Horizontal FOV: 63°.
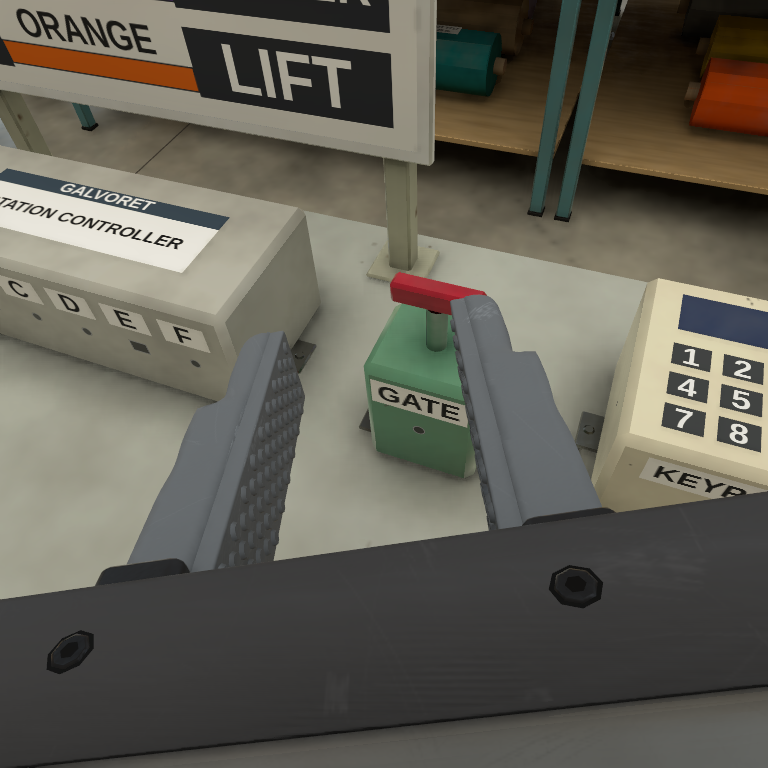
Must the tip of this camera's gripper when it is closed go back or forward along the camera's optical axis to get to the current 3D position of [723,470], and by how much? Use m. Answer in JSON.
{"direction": "forward", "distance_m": 0.148}

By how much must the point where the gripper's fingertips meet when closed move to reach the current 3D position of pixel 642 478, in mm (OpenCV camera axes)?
(138, 58, 174)

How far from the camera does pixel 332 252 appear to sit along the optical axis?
0.549 metres

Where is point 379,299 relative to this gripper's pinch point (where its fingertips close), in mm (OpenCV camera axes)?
(-1, -61, 356)

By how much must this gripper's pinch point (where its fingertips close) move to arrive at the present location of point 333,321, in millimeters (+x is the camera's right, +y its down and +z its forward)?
(-38, -41, 343)

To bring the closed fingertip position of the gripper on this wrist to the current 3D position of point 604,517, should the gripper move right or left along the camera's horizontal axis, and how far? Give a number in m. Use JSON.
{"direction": "right", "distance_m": 0.025}

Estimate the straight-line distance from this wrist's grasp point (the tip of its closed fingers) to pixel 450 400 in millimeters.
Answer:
192

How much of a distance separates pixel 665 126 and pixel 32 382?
1.929 metres

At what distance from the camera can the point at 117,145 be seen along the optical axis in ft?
7.543

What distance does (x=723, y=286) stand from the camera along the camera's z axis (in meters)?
1.693

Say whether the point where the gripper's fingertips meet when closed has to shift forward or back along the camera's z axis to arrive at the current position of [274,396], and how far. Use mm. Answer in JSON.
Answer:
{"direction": "back", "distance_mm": 21}

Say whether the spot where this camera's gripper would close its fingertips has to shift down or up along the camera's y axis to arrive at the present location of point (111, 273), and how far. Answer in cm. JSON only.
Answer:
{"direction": "up", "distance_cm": 6.3}

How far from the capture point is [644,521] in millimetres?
63

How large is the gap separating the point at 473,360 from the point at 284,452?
0.044 meters

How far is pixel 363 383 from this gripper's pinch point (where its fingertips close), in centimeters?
30.3

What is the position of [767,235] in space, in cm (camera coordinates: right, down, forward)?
(111.5, -43.2, 181.4)

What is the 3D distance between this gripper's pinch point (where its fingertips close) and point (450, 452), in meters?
0.236

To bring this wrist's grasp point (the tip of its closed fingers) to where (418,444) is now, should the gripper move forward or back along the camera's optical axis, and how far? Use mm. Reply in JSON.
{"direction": "forward", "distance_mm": 234}

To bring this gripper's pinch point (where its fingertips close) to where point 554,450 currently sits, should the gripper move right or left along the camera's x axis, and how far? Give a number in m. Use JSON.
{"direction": "right", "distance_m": 0.028}

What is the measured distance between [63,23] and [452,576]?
1.768 ft
